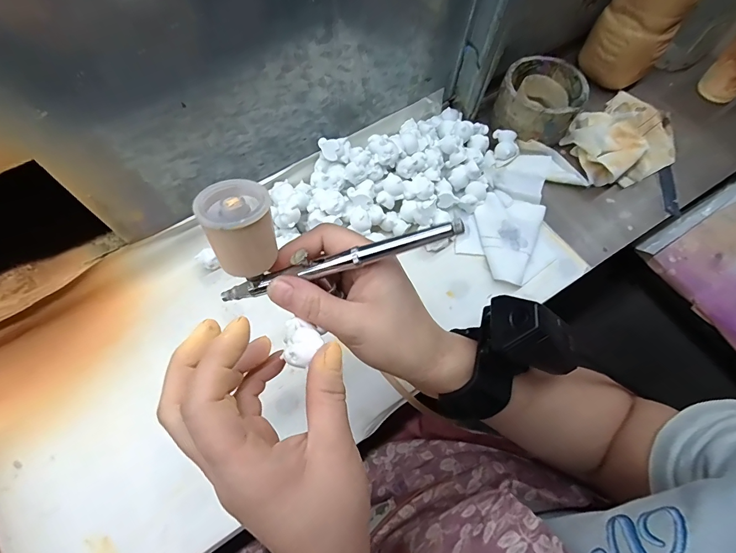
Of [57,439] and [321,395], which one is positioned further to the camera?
[57,439]

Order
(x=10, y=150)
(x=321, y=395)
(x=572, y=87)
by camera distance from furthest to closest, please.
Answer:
(x=572, y=87)
(x=10, y=150)
(x=321, y=395)

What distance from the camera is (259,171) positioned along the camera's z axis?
13.55 inches

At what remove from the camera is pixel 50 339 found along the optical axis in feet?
1.079

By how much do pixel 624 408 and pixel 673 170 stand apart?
318mm

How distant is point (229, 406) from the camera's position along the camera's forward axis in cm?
15.4

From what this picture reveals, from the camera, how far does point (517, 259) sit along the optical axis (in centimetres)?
35.9

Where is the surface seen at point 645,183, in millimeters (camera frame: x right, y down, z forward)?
(311, -104, 421)

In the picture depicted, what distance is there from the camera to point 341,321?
0.677 feet

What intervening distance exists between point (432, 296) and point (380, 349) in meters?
0.167

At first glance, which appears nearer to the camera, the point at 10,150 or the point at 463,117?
the point at 10,150

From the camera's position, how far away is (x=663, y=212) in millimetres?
409

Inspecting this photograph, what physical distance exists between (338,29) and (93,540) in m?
0.419

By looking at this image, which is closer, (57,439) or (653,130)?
(57,439)

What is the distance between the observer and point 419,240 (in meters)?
0.194

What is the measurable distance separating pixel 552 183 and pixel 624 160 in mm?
72

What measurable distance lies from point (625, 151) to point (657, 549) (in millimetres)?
383

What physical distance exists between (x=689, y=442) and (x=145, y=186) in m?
0.398

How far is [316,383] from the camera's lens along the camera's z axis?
0.184 m

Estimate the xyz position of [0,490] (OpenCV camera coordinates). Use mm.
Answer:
(-281, 163, 287)

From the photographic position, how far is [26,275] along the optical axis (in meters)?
0.315

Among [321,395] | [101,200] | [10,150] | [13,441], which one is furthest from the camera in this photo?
[13,441]

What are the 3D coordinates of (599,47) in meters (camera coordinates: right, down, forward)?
(0.277, -0.273, 0.449)
